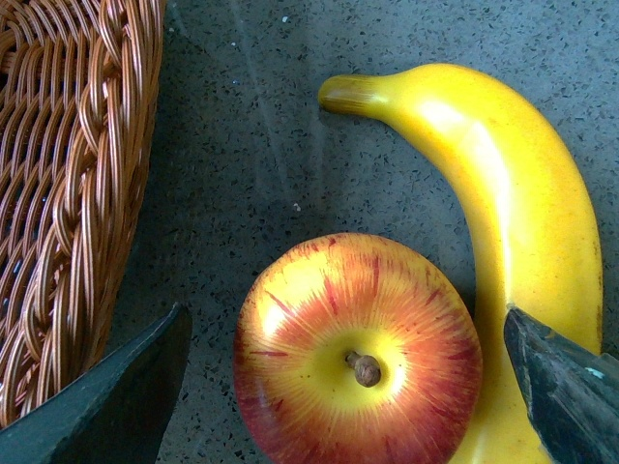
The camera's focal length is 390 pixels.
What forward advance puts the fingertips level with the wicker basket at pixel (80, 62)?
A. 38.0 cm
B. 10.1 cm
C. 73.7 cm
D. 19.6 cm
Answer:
B.
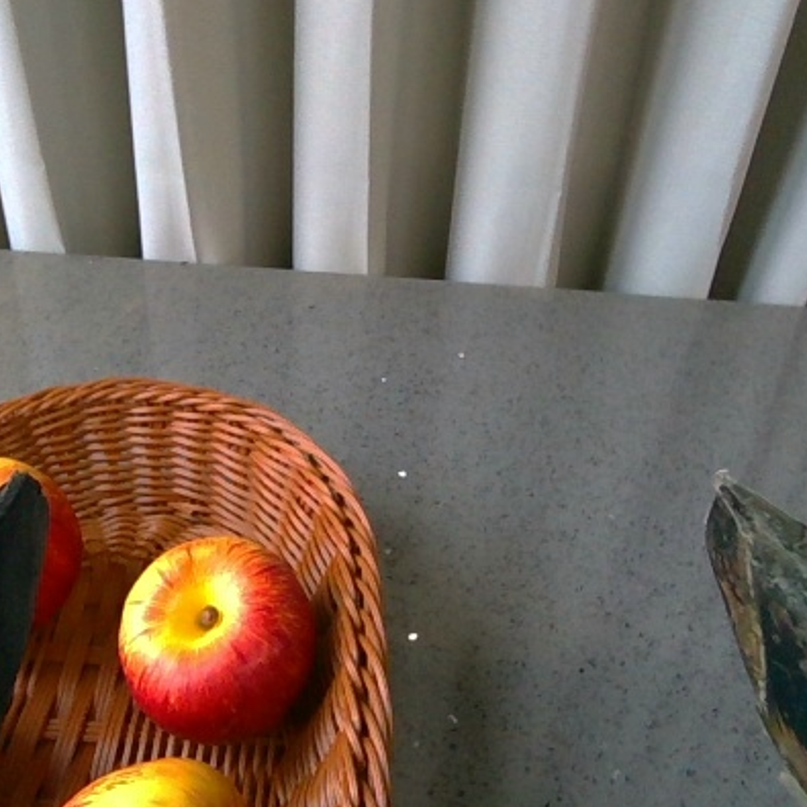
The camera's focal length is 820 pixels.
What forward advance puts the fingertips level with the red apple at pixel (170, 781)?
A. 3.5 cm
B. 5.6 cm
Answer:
B.
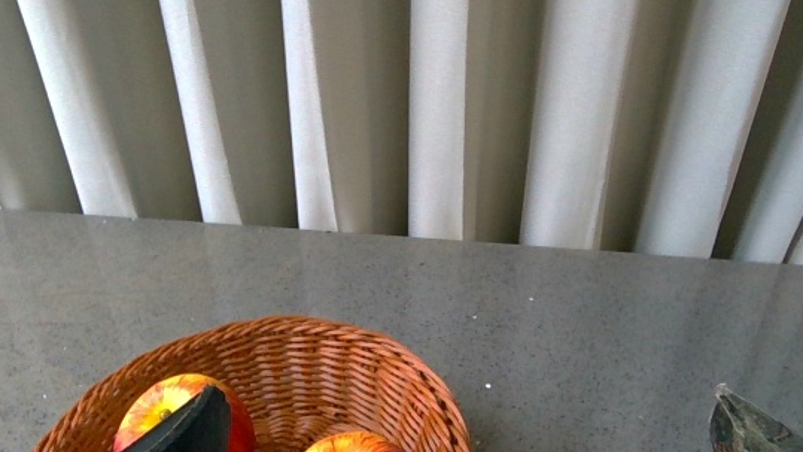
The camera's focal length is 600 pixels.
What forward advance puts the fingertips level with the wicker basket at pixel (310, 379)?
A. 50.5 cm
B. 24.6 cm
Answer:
B.
